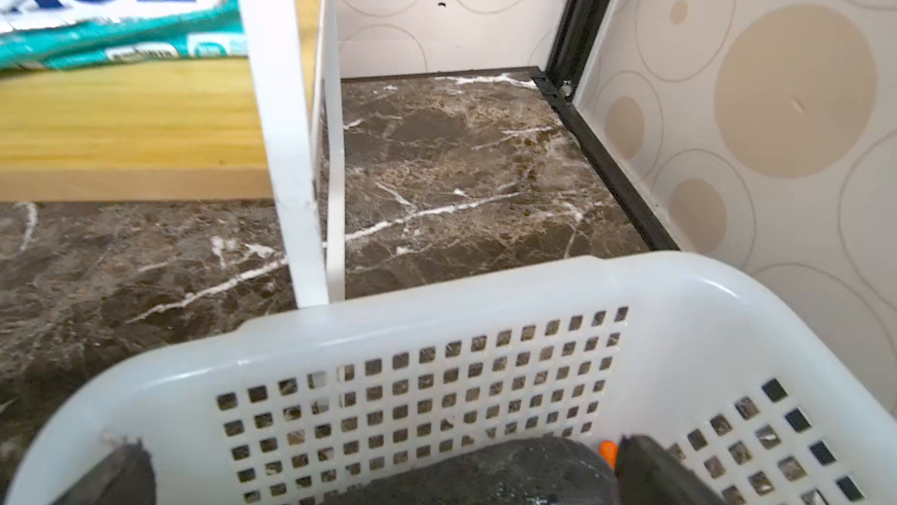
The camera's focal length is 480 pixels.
Relative to the gripper's fingertips, the closer of the shelf rack at 37,141 and the white basket at 441,315 is the white basket.
Horizontal move in the image needed to bring the shelf rack at 37,141 to the purple eggplant at 448,499: right.
In image terms, the vertical direction the shelf rack at 37,141 must move to reach the purple eggplant at 448,499 is down.
